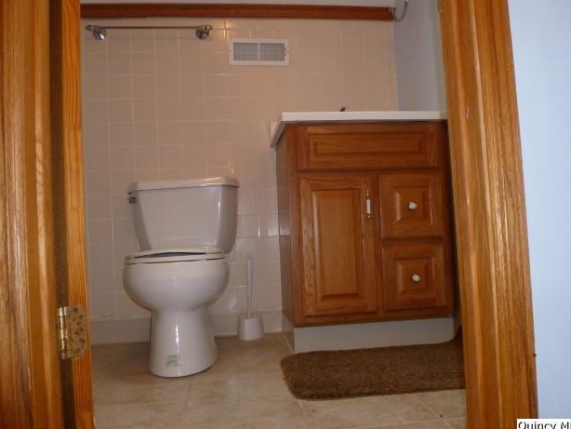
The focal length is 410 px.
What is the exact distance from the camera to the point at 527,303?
0.59 m

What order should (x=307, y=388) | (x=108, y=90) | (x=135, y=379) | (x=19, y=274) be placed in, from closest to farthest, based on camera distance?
(x=19, y=274), (x=307, y=388), (x=135, y=379), (x=108, y=90)

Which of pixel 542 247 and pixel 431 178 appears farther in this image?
pixel 431 178

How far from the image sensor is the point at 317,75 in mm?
2236

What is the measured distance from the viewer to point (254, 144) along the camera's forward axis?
2.15 meters

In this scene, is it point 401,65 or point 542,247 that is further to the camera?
point 401,65

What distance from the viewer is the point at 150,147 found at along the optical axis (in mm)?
2115

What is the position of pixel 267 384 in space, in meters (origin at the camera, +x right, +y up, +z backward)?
(-0.06, -0.56, -1.35)

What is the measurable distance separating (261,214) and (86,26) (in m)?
1.29

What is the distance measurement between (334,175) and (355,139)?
174 mm

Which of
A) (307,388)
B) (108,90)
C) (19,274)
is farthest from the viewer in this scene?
(108,90)

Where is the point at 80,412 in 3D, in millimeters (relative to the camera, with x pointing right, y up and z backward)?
(-298, -288, -600)

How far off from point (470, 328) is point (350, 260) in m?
1.01

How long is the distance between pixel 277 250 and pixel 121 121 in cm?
104

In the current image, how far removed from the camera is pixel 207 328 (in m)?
1.63

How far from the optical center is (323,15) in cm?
224

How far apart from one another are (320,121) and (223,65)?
0.82m

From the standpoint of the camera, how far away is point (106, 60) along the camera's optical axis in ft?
6.94

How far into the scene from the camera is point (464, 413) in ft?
3.50

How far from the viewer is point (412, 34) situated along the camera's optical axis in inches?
82.9

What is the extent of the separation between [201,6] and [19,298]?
6.61 ft

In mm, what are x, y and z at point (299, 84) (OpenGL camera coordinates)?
(78, 703, -2215)

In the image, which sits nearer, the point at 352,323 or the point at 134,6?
the point at 352,323
